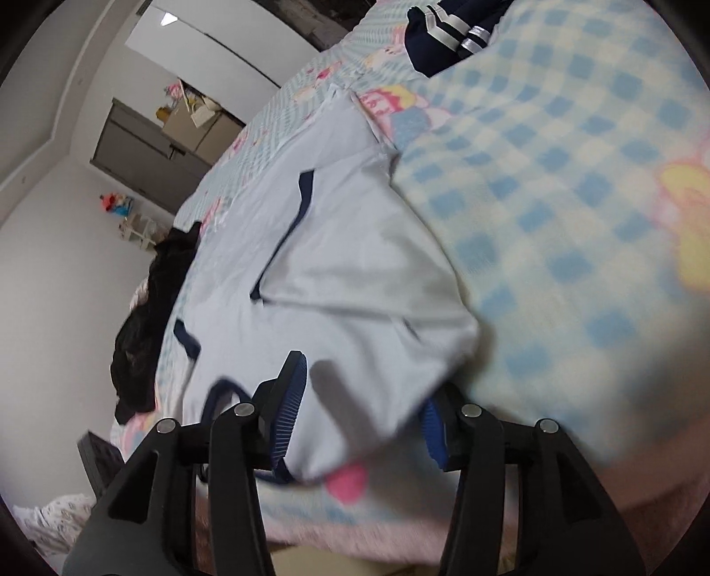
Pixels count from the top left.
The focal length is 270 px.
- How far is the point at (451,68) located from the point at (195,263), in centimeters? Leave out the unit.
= 57.2
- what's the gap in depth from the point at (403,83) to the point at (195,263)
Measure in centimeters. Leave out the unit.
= 27.7
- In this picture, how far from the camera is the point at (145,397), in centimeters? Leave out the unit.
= 38.2
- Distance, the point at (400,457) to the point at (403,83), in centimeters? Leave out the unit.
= 34.1
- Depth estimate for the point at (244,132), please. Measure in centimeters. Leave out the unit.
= 111.7
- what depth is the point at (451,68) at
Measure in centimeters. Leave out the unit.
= 16.6
